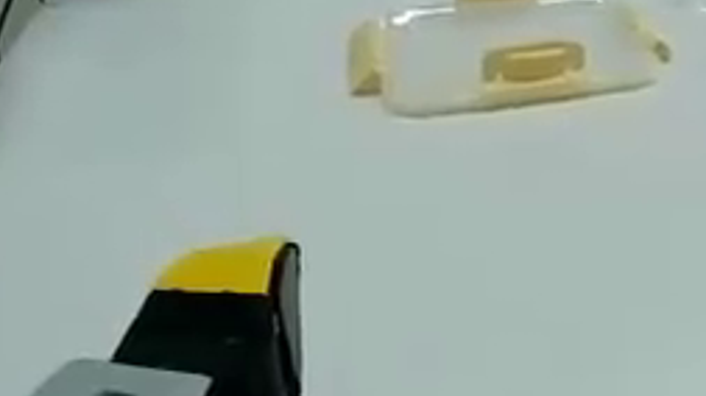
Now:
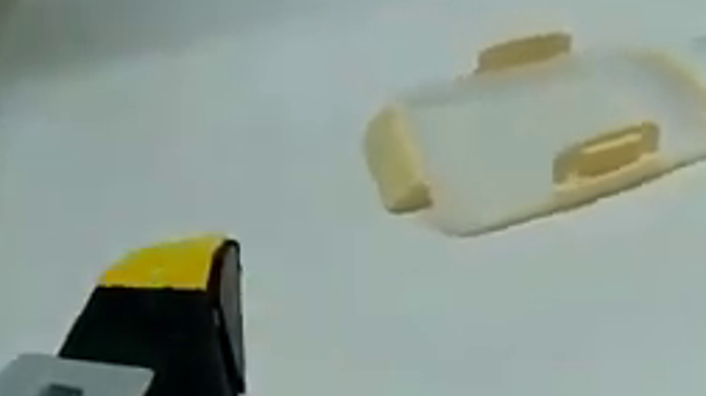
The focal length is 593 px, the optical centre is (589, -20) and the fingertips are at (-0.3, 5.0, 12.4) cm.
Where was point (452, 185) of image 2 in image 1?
[400, 77]
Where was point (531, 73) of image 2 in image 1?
[500, 7]
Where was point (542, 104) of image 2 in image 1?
[502, 31]
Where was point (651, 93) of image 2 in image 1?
[596, 29]
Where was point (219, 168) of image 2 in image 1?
[229, 70]
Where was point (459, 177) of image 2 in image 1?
[407, 72]
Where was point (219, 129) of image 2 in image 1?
[239, 40]
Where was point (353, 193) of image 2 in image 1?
[326, 83]
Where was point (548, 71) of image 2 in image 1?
[515, 6]
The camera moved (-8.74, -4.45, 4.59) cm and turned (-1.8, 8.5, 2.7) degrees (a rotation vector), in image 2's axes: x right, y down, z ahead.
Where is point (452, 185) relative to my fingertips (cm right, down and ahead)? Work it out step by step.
Match in image 1: (400, 77)
Lens distortion: large, but it mostly cancels out here
Without the rotation = (400, 77) rotated by (1.8, -8.5, -2.7) degrees = (304, 75)
Parallax in x = 304 - 452 = -148 px
Pixels from centre = 304 - 589 = -285 px
Depth = (focal length · move right - pixels from centre · move ahead) / parallax = (593 · (-8.74) - (-285) · 4.59) / (-148) = (-5182.82 - (-1308.15)) / (-148) = -3874.67 / (-148) = 26.2 cm
Right of the camera ≈ -6.4 cm
Down from the camera ≈ 9.7 cm
From the fingertips = (right, down, depth) - fingertips = (-6.4, 9.7, 26.2) - (-0.3, 5.0, 12.4) = (-6.1, 4.7, 13.8) cm
Between the fingers? no
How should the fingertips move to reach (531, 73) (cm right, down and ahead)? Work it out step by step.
Match in image 1: (500, 7)
Lens distortion: small
Without the rotation = (500, 7) rotated by (1.8, -8.5, -2.7) degrees = (408, -5)
Parallax in x = 408 - 531 = -123 px
Pixels from centre = 408 - 589 = -181 px
Depth = (focal length · move right - pixels from centre · move ahead) / parallax = (593 · (-8.74) - (-181) · 4.59) / (-123) = (-5182.82 - (-830.79)) / (-123) = -4352.03 / (-123) = 35.4 cm
Right of the camera ≈ -3.5 cm
Down from the camera ≈ 5.7 cm
From the fingertips = (right, down, depth) - fingertips = (-3.5, 5.7, 35.4) - (-0.3, 5.0, 12.4) = (-3.2, 0.7, 23.0) cm
Between the fingers? no
